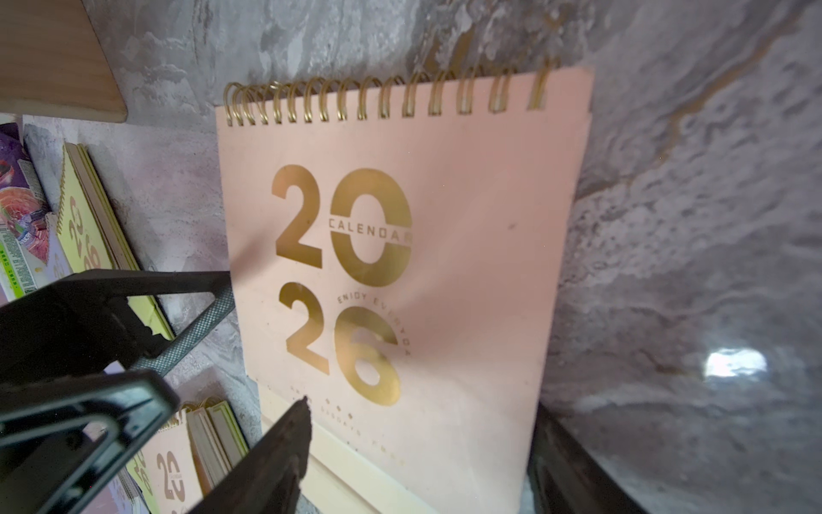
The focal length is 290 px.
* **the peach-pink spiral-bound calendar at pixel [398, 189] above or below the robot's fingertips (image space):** above
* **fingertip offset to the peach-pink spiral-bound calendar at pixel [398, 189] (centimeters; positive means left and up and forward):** +0.5, +6.3, +2.7
